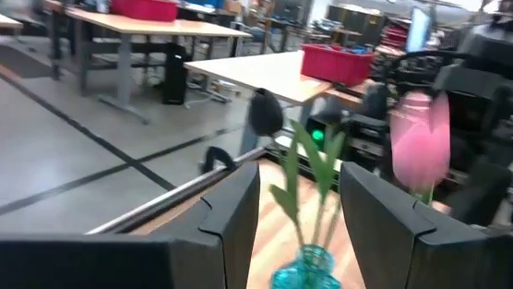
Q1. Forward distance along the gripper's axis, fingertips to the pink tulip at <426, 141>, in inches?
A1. 5.3 in in the pointing direction.

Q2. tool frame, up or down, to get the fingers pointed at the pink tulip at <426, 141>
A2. Shift down.

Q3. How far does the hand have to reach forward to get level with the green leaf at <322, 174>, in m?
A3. 0.235 m from the fingertips.

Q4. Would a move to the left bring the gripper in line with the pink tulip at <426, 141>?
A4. Nope.

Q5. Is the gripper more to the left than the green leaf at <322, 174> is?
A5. Yep.

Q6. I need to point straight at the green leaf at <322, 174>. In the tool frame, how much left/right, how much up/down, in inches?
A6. Go 1.9 in right and 5.2 in down.

